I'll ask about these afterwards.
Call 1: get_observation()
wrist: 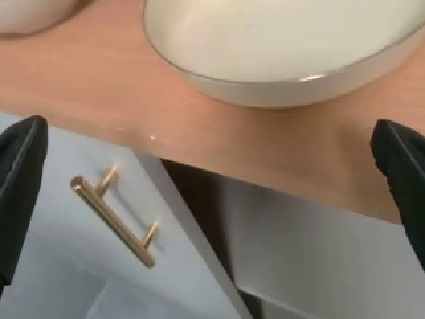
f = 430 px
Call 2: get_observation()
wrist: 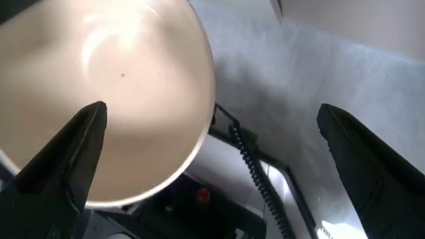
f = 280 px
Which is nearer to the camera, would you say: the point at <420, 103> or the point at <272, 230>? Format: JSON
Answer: {"result": "point at <272, 230>"}
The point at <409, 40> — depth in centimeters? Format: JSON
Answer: {"result_cm": 51.4}
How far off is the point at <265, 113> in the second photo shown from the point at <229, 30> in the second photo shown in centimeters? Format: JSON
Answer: {"result_cm": 24.4}
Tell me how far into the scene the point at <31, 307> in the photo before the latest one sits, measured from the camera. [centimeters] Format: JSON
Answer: {"result_cm": 85.9}
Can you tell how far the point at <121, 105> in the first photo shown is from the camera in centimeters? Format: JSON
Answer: {"result_cm": 20.9}
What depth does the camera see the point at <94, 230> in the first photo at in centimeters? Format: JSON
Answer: {"result_cm": 54.6}
